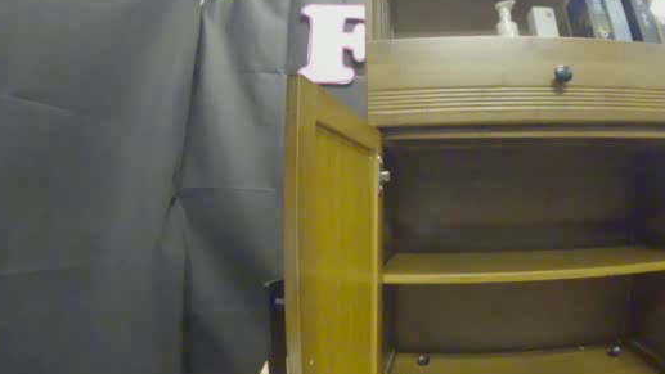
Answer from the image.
depth margin the surface at column 625, row 14 over the surface at column 519, row 76 (millimeters)	73
the surface at column 162, row 261 distance to camera (millimeters)	1052
which nearer the surface at column 185, row 48 or the surface at column 16, row 279	surface at column 16, row 279
